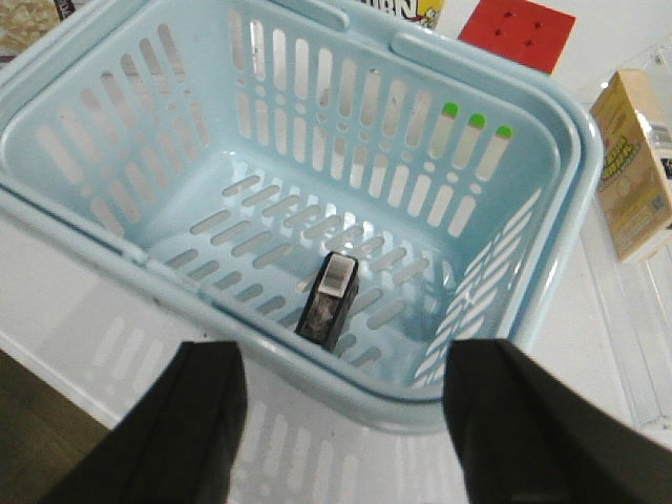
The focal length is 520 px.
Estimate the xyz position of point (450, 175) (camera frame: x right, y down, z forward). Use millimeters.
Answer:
(88, -48, 386)

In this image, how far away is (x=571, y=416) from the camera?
0.08m

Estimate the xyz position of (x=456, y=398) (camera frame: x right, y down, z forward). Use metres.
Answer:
(0.024, 0.031, 0.103)

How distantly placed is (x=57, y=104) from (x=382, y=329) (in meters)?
0.28

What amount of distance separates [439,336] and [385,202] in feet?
0.41

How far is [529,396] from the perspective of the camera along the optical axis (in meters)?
0.09

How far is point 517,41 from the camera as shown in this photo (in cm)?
46.8

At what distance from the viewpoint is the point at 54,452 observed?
111.0 centimetres

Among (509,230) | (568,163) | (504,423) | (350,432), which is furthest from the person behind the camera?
(350,432)

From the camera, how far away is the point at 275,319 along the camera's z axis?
0.42 metres

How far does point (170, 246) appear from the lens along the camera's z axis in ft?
1.45

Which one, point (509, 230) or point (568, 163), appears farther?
point (509, 230)

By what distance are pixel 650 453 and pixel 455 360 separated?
0.04 m

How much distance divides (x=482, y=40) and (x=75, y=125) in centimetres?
34.4

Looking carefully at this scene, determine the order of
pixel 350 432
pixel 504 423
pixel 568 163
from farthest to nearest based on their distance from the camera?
pixel 350 432
pixel 568 163
pixel 504 423

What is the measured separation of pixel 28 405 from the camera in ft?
3.79

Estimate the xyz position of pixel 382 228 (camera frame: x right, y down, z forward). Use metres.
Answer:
(0.045, -0.010, 0.462)

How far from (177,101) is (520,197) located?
0.878 feet

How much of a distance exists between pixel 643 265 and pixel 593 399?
0.458 feet

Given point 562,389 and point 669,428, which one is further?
point 669,428

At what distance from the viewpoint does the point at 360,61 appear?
0.35 meters

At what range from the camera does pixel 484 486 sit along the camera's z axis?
84mm

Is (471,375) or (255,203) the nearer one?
(471,375)
